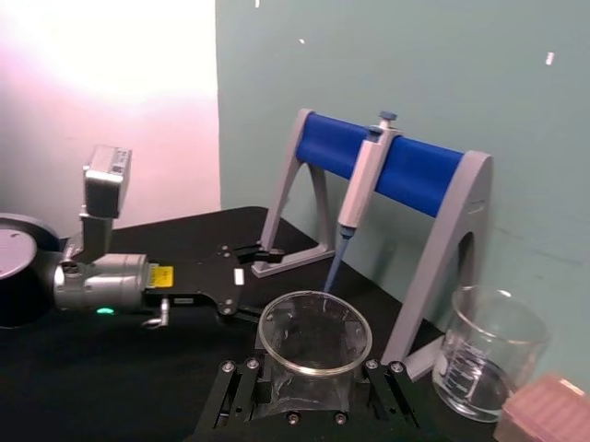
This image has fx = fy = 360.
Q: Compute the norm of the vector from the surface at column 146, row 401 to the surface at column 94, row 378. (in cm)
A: Approx. 7.1 centimetres
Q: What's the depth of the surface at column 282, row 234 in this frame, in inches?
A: Approx. 30.0 inches
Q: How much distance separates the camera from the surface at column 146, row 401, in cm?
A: Approx. 38.0 centimetres
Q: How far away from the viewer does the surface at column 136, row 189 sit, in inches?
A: Approx. 39.9 inches
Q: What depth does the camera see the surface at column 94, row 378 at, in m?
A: Approx. 0.401 metres
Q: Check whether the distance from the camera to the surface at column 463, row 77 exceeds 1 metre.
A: No
